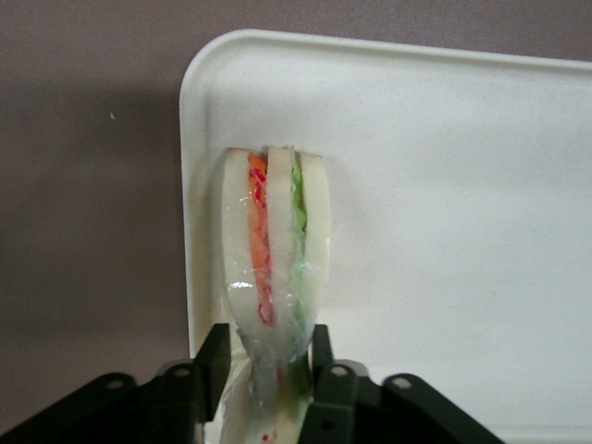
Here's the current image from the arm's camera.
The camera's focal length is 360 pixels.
Which is closer to the camera if you compare the surface at (388,364) and the tray at pixel (444,184)? Reply in plain English.
Answer: Should be the tray at pixel (444,184).
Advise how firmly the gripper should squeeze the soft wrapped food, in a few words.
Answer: Gently, to avoid crushing it.
How far off is the surface at (436,55) from whoever took this picture? Round it. Reply in plain English.
Answer: The surface at (436,55) sits about 17 cm away.
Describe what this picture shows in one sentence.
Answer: A black gripper is at a plastic-wrapped sandwich with red and green fillings on a white tray, which sits on a brownish surface.
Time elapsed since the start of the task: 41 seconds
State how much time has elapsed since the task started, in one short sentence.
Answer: 41 seconds have elapsed.
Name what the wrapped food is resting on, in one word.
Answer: Tray
Please tell me the depth of the surface at (387,210) as seen from the camera. Round it. Reply in plain English.
Answer: Roughly 20 cm from the viewpoint.
In this picture, how far from the camera is the surface at (128,271)? Round it. Reply in plain English.
Answer: It's 21 cm away.
